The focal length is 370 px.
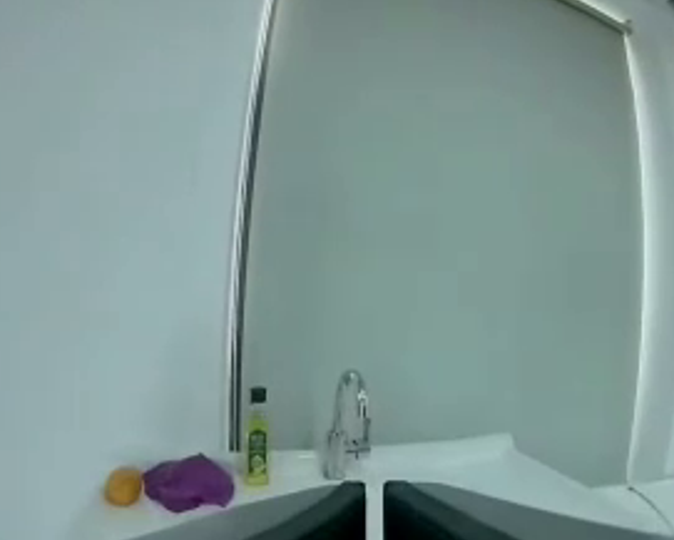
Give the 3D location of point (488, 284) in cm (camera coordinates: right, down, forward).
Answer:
(48.5, 4.3, 114.7)

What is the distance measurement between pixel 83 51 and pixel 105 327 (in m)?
0.683

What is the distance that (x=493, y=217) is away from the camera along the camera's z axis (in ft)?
3.851

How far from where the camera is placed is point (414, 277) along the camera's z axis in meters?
1.089

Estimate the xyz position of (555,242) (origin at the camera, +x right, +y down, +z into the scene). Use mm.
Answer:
(781, -110, 1229)

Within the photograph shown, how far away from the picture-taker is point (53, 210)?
745mm

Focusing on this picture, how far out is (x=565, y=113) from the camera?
1306mm

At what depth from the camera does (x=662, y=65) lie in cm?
129.2

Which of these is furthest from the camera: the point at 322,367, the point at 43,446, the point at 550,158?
the point at 550,158

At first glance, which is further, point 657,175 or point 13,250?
point 657,175

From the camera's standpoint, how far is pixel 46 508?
0.656 meters

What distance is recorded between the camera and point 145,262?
780mm

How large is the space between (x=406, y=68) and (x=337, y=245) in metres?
0.642

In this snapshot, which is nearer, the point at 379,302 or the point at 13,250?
the point at 13,250

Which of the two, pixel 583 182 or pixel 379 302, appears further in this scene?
pixel 583 182

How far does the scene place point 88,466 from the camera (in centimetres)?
69.7

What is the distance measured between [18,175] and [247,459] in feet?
2.708

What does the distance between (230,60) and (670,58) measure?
1973 millimetres

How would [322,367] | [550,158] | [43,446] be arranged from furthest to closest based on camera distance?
1. [550,158]
2. [322,367]
3. [43,446]

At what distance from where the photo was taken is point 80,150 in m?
0.771

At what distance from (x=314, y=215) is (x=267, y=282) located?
8.90 inches

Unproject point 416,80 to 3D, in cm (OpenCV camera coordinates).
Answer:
(25.2, -62.2, 115.9)

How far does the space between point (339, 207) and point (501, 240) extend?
0.548 metres
